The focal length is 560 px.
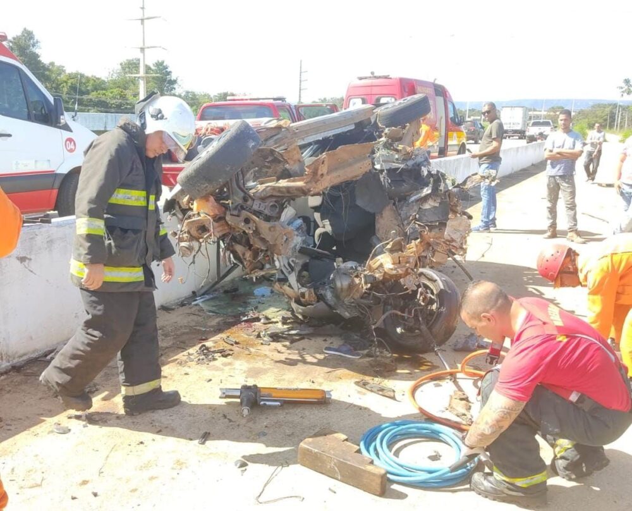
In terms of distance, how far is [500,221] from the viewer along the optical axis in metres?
10.7

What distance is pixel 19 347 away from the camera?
4.13 meters

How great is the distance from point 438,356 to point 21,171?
5401 mm

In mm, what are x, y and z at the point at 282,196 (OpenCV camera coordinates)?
(-241, -430, 4051)

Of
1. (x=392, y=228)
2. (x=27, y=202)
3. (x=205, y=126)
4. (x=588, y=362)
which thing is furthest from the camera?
(x=205, y=126)

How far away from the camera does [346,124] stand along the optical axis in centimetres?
479

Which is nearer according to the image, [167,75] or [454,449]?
[454,449]

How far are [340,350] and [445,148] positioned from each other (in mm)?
10216

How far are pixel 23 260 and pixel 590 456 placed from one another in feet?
12.8

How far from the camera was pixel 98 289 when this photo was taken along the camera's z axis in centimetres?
319

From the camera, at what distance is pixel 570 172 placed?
841 cm

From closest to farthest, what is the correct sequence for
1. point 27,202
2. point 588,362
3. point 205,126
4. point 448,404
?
1. point 588,362
2. point 448,404
3. point 27,202
4. point 205,126

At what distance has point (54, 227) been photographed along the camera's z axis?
4371 mm

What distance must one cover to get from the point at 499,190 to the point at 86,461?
14.2 metres

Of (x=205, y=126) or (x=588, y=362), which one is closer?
(x=588, y=362)

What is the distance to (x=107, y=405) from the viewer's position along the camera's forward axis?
3666 mm

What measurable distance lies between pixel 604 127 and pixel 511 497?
6080 centimetres

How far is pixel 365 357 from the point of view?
449 cm

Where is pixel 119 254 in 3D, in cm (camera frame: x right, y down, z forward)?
(-113, -1, 321)

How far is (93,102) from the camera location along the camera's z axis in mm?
32812

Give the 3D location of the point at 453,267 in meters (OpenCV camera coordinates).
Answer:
(1.82, 0.16, 7.38)

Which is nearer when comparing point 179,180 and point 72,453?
point 72,453

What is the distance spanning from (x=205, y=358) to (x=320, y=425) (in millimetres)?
1354
